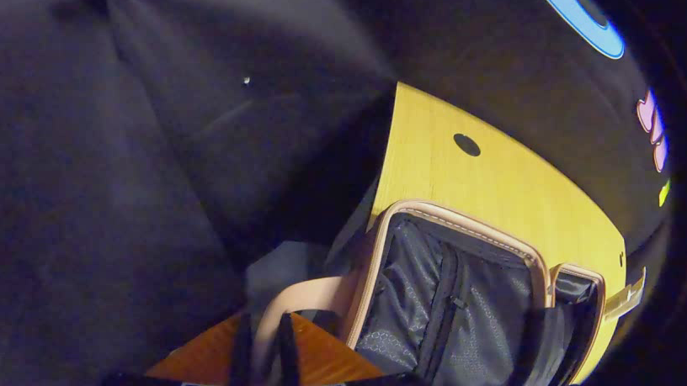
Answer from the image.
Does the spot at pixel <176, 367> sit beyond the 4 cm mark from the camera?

Yes.

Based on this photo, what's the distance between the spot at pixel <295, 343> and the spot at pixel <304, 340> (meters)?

0.005 m.

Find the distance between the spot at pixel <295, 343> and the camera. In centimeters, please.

9.1 cm.

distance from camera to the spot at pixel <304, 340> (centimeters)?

9.5 cm.

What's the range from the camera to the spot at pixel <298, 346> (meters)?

0.089 m.

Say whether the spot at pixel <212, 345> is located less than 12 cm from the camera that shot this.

Yes.

